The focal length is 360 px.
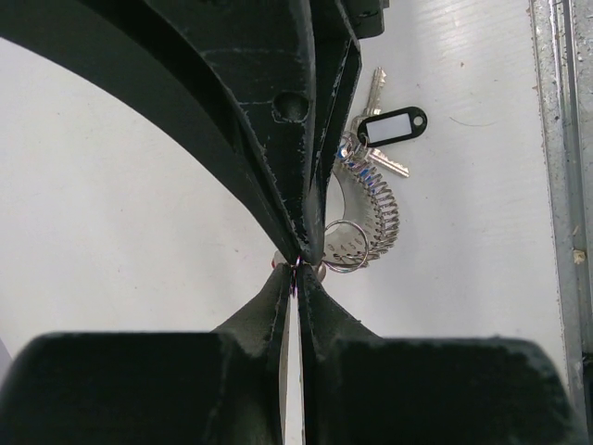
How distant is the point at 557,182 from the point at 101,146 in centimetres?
38.7

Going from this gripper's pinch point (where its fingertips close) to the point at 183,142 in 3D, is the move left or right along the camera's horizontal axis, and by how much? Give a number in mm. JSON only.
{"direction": "left", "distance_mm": 29}

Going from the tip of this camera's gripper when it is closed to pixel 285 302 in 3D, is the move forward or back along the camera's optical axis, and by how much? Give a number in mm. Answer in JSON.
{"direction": "back", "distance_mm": 48}

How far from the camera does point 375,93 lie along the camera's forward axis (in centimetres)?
25.7

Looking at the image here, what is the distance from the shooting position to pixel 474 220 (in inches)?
10.47

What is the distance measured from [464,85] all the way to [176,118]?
0.721ft

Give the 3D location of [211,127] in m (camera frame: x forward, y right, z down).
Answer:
(0.087, -0.020, -0.024)

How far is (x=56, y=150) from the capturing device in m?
0.374

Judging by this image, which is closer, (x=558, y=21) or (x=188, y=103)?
(x=188, y=103)

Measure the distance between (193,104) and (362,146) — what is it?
204 millimetres

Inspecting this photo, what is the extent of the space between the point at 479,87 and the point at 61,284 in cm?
48.9

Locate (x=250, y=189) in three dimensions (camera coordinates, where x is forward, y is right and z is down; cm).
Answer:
(10.7, -1.4, -1.1)

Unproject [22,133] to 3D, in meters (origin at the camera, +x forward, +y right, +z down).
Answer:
(0.382, -0.292, -0.099)

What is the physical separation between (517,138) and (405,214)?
0.090 meters

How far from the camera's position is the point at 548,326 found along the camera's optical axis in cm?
27.4

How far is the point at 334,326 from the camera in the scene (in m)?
0.083

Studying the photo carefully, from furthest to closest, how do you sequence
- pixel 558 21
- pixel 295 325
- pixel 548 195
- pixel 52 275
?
pixel 52 275, pixel 548 195, pixel 558 21, pixel 295 325

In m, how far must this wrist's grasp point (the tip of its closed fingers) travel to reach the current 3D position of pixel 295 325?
0.056

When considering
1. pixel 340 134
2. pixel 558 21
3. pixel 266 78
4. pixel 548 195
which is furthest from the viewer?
pixel 548 195

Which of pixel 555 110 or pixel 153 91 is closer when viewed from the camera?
pixel 153 91

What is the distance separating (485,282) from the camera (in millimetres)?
279

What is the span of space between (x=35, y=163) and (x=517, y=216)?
1.524ft

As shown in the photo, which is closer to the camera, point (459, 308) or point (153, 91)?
point (153, 91)

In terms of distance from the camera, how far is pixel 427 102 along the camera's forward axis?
0.250 m

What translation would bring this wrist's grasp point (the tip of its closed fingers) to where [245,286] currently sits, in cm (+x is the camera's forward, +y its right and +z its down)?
(20.5, -5.1, 4.0)

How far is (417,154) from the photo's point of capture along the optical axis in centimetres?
26.3

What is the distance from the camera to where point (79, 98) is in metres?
0.343
